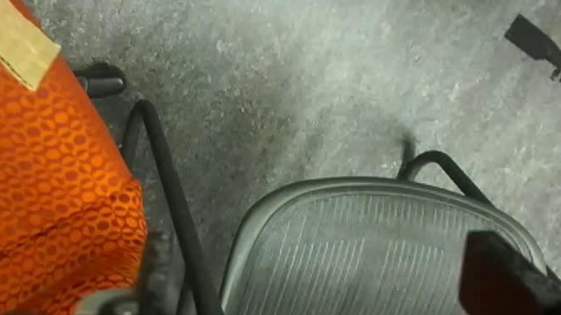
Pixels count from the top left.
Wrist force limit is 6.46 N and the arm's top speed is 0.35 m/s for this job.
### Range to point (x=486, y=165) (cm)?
137.3

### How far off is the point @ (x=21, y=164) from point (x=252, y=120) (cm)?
63.5

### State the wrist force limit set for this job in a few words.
6.46 N

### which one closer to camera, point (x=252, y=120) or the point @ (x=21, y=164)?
point @ (x=21, y=164)

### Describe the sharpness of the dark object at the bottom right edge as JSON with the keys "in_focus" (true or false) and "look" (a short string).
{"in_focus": false, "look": "blurry"}

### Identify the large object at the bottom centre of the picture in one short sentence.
It is part of a chair with a grey ribbed mesh surface and a rounded frame.

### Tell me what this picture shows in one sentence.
A grey mesh chair surface and some bright orange patterned fabric are seen close up above a mottled grey floor, with black curved bars nearby.

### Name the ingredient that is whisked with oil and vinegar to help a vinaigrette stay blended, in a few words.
Mustard

